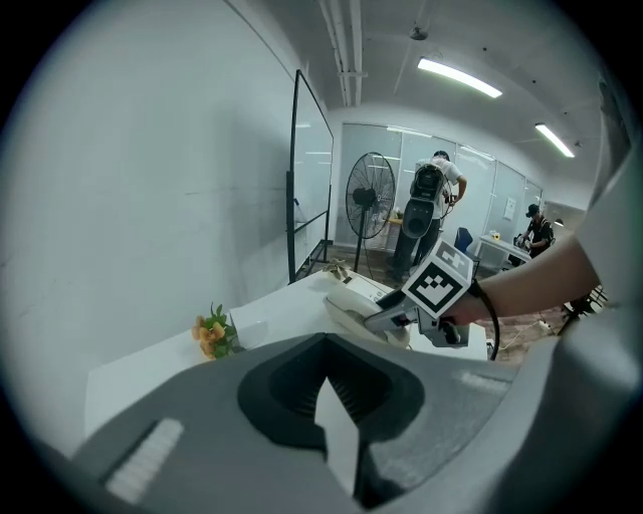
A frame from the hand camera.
What's the 3D distance the surface at (301, 172) to the surface at (382, 139), in m? Round it. Return JSON.
=> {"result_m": 2.3}
Find the depth of the surface at (458, 236). I need it in m. Round it. Return JSON.
=> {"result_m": 2.0}
Tell me how far into the scene the surface at (348, 252) sits, measured from the camera. I need it in m. Round it. Return JSON.
=> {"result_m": 2.8}
Is the surface at (352, 321) more distant from the camera than 0.2 m? Return JSON.
=> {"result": true}
